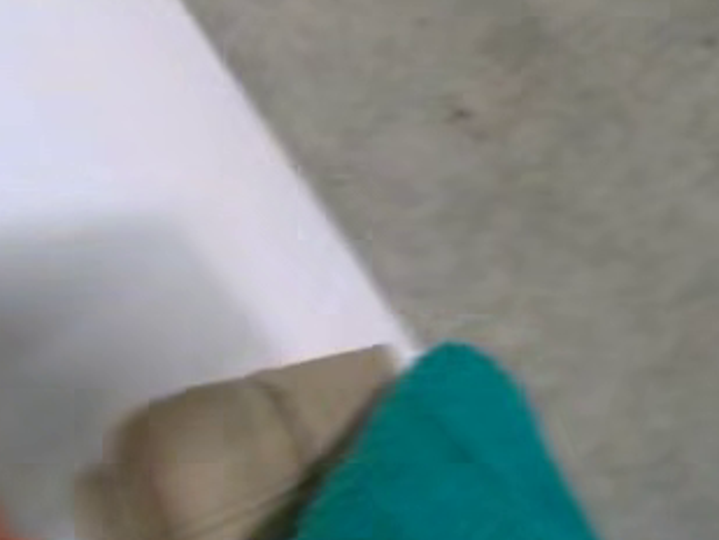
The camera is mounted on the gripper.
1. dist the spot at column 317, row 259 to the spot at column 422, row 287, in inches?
Approximately 3.5 in
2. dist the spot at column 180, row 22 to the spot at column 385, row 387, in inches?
Approximately 12.5 in
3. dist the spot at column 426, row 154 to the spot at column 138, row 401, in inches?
Approximately 11.8 in
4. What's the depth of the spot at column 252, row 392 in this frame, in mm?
Approximately 268 mm
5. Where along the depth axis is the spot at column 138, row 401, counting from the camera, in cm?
Approximately 32.6 cm
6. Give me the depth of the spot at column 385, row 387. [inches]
Approximately 13.3 in
